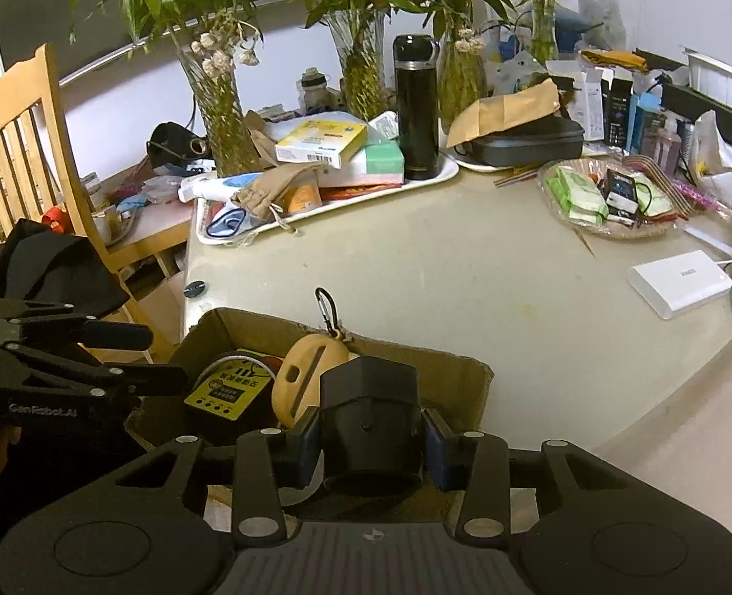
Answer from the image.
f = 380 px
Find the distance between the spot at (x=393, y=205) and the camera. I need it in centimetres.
around 55.5 cm
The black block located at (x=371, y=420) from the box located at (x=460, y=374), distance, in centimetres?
around 14.9 cm
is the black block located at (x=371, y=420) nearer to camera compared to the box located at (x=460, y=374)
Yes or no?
yes
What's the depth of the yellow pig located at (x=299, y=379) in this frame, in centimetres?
around 25.0 cm
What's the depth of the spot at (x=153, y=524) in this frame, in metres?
around 0.049 m
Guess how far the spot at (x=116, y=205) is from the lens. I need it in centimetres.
around 92.0 cm
